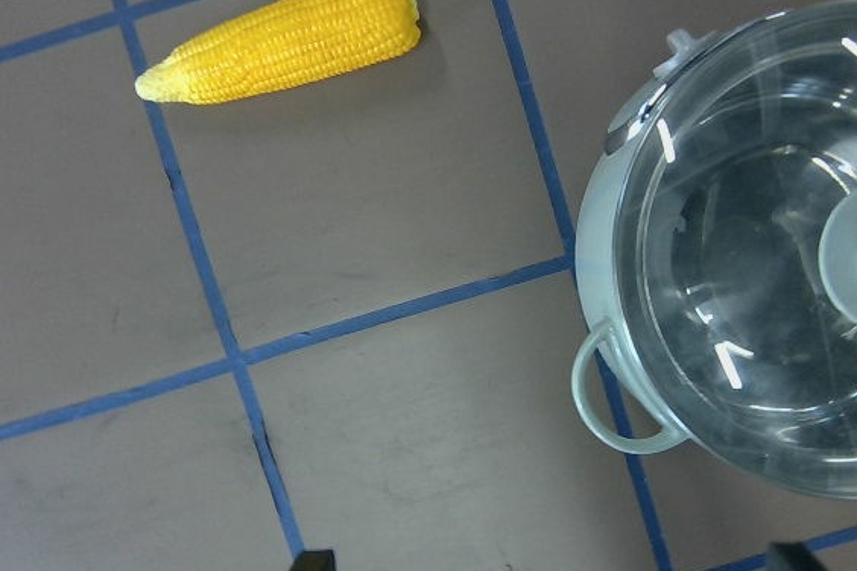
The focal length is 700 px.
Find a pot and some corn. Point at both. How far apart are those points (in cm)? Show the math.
Pot: pixel (775, 254), depth ≈ 42.6 cm
Corn: pixel (353, 23), depth ≈ 41.9 cm
Gap in the image plane ≈ 29.0 cm
Depth gap = 42.6 − 41.9 = 0.7 cm
Total distance = √(gap in the image plane² + depth gap²) = √(29.0² + 0.7²) = 29.0 cm
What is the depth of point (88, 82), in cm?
46.4
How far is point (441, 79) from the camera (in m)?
0.464
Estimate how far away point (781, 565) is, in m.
0.137
